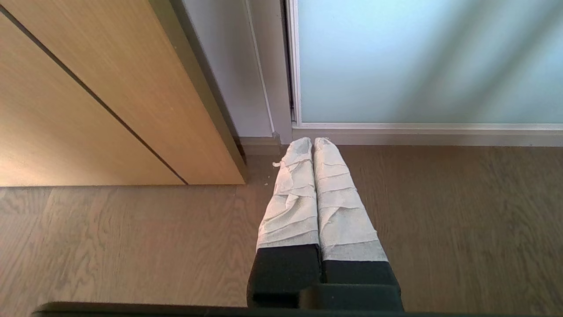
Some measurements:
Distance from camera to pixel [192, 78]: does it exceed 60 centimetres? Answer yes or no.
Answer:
No
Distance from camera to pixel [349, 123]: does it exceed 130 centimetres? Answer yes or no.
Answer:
No
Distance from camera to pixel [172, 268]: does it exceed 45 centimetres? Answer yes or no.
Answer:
Yes
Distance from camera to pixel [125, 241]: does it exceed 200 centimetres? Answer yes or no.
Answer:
No
